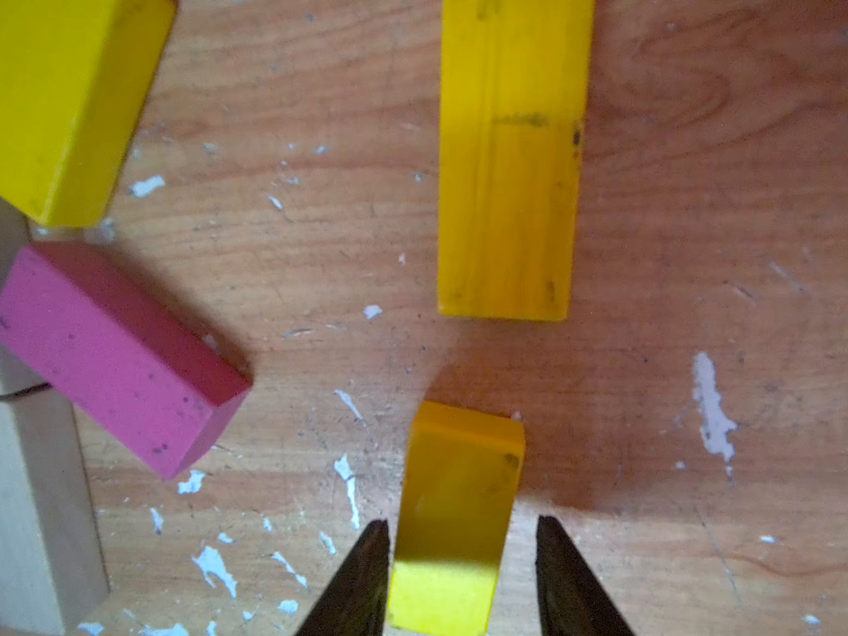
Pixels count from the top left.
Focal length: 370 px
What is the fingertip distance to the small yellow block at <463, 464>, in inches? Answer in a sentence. The Euclidean distance from the gripper fingertips to the small yellow block at <463, 464> is 0.8 inches.
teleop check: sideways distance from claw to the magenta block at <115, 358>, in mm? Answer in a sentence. The lateral offset of the magenta block at <115, 358> from the gripper fingertips is 91 millimeters left.
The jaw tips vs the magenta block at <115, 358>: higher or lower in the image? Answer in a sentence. The jaw tips are lower in the image.
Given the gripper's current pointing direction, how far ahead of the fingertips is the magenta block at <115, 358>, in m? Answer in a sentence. Along the tool axis, the magenta block at <115, 358> sits beyond the tool tip by 0.020 meters.
